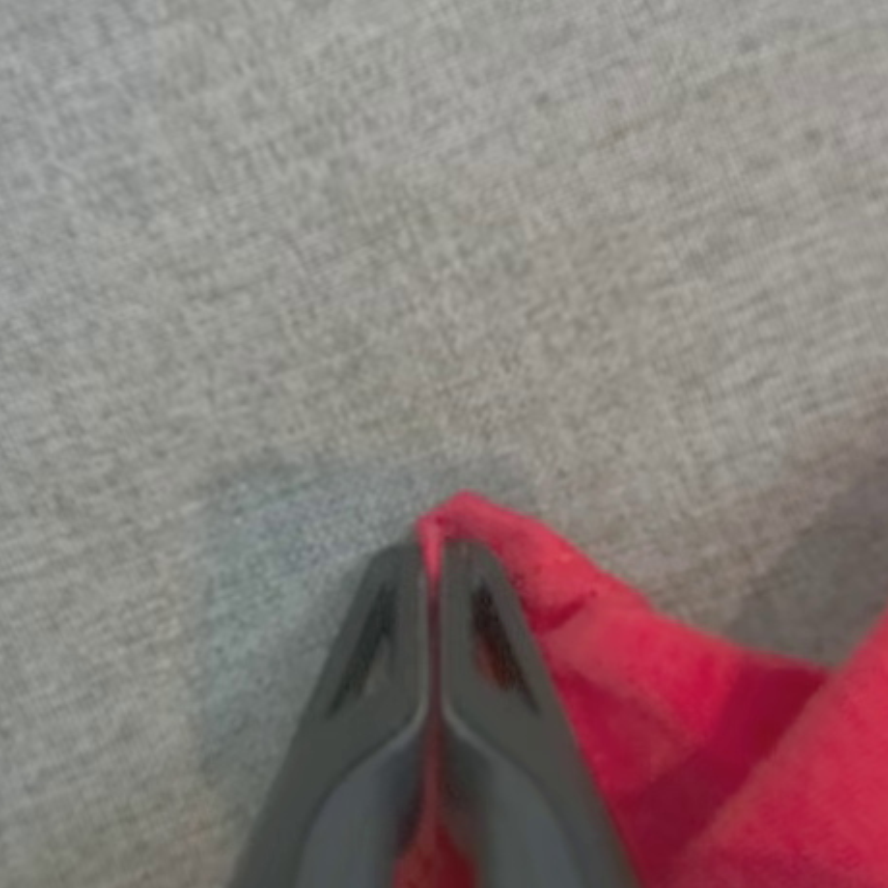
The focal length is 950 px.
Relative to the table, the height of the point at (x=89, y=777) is 0.0 inches.
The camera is 3.5 inches above the table.
